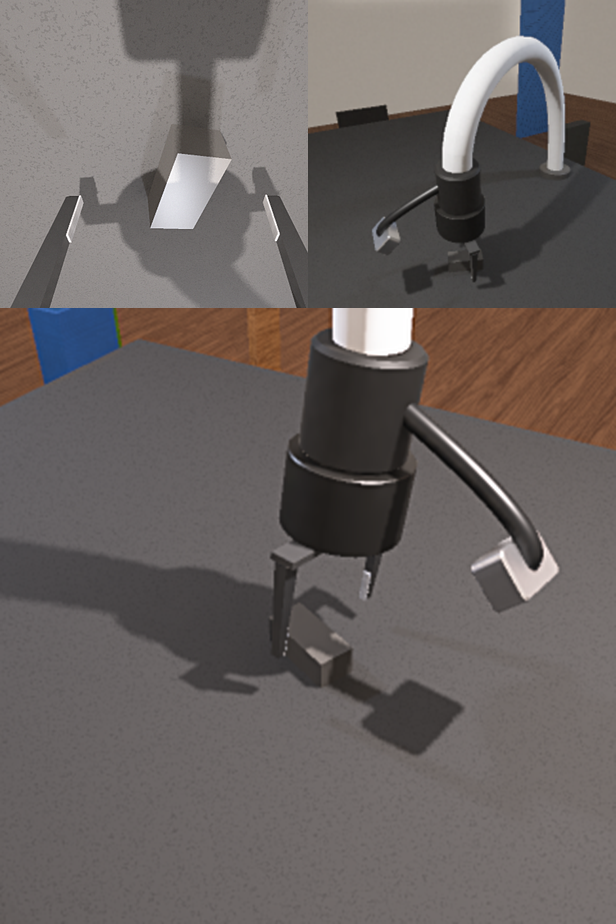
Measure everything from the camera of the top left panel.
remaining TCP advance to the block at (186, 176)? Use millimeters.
Roughly 5 mm ahead of the tips.
